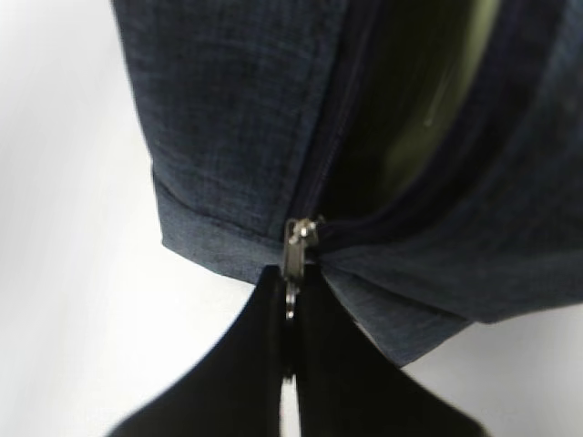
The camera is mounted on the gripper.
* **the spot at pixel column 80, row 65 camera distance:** 29.7 centimeters
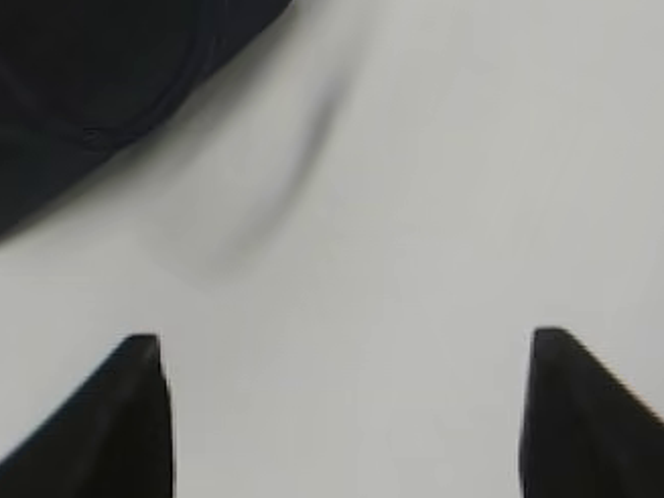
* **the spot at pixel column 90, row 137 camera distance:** 45.8 centimeters
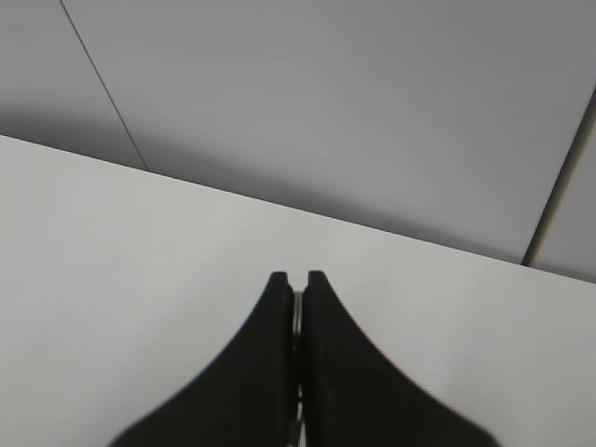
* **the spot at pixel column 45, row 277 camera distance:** 38.9 centimeters
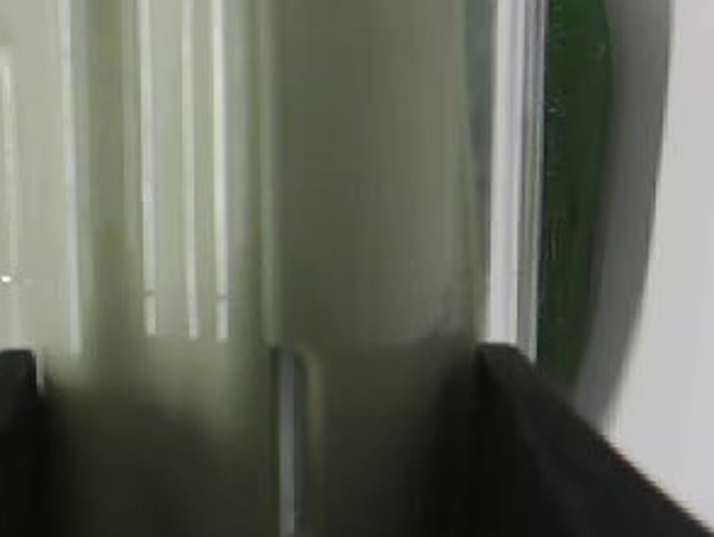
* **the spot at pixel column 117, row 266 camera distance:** 9.2 centimeters
